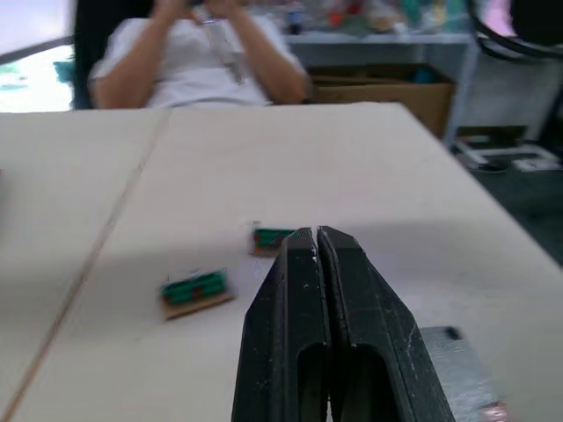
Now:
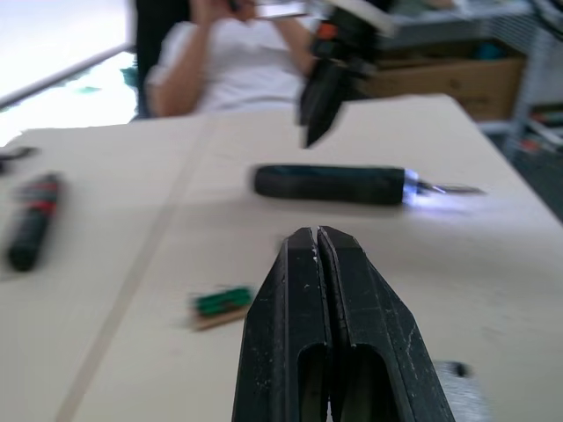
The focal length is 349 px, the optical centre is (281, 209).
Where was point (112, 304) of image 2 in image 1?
[62, 296]
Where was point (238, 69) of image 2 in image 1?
[192, 70]
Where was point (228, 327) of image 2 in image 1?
[199, 316]
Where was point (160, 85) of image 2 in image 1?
[106, 81]
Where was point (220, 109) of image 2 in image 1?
[172, 108]
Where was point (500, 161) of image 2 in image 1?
[447, 163]
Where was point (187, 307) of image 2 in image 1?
[154, 295]
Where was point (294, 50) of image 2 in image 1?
[253, 54]
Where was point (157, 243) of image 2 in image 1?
[113, 233]
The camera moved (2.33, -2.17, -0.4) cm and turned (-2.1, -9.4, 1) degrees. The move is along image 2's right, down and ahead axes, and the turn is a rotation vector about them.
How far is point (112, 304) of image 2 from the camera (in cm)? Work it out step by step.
Same point in image 1: (62, 296)
Lens distortion: small
Corrected for the turn = (62, 296) rotated by (2.1, 9.4, -1) degrees = (138, 279)
Parallax in x = 138 − 112 = 26 px
Pixels from centre = 138 − 281 = -143 px
Depth = (focal length × move right − pixels from centre × move ahead) / parallax = (349 × 2.33 − (-143) × (-0.4)) / 26 = (813.17 − 57.2) / 26 = 755.97 / 26 = 29.1 cm
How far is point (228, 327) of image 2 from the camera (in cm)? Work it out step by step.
Same point in image 1: (199, 316)
Lens distortion: small
Corrected for the turn = (199, 316) rotated by (2.1, 9.4, -1) degrees = (260, 301)
Parallax in x = 260 − 228 = 32 px
Pixels from centre = 260 − 281 = -21 px
Depth = (focal length × move right − pixels from centre × move ahead) / parallax = (349 × 2.33 − (-21) × (-0.4)) / 32 = (813.17 − 8.4) / 32 = 804.77 / 32 = 25.1 cm
